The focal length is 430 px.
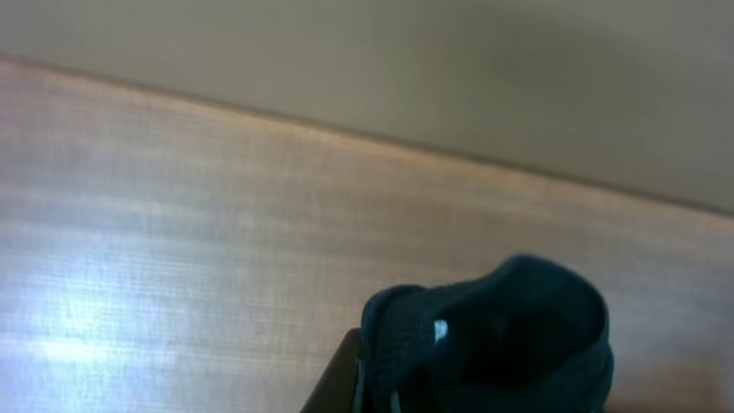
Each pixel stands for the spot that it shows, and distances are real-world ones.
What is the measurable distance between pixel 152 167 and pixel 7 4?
5.14 inches

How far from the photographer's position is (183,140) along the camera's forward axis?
1.112 ft

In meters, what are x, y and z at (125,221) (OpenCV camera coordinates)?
(-0.171, 0.011, 0.311)

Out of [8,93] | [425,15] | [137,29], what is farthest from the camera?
[8,93]

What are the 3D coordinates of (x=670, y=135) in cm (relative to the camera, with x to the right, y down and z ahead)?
(21.9, -5.1, 30.0)

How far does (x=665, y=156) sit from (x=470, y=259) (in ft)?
0.564

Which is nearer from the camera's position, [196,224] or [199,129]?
[196,224]

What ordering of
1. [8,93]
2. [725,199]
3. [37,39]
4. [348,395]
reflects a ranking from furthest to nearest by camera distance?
[725,199], [8,93], [37,39], [348,395]

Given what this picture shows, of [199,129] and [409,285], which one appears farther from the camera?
[199,129]

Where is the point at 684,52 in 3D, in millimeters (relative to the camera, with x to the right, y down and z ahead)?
(173, -84, 226)

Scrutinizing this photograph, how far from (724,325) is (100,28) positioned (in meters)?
0.536

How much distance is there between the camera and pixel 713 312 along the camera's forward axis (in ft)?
1.188

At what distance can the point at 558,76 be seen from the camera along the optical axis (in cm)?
26.1

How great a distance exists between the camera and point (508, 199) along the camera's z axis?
14.47 inches

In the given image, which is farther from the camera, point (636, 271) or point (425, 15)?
point (636, 271)

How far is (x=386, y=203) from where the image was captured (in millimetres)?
348

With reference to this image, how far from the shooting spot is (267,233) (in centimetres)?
32.4

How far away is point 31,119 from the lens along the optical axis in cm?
32.7

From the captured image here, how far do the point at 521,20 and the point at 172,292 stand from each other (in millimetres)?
276

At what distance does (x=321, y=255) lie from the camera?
1.065 feet

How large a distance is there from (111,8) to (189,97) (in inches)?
3.65

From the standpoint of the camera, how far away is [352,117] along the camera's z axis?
344mm

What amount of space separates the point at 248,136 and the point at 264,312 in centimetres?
14.0
